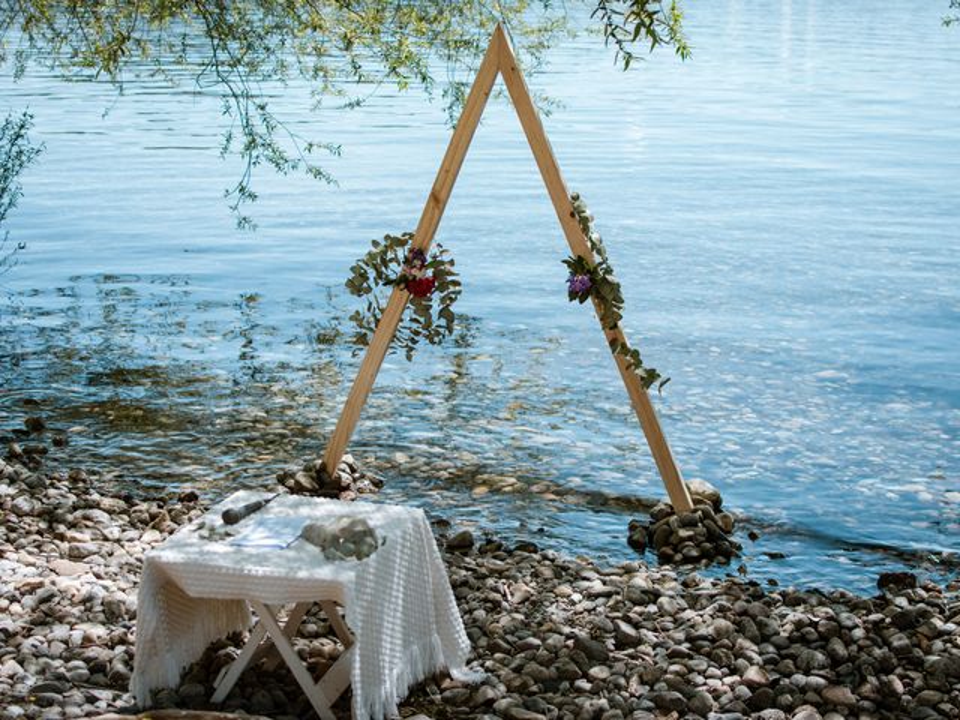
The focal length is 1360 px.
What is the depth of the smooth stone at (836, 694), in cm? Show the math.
Endpoints: (821, 693), (856, 698)
True span ≈ 11.5 cm
Apparent span = √((856 − 821)² + (698 − 693)²) = 35 px
Distance from the camera = focal length × true span ÷ apparent span = 1360 × 11.5 ÷ 35 = 446.9 cm
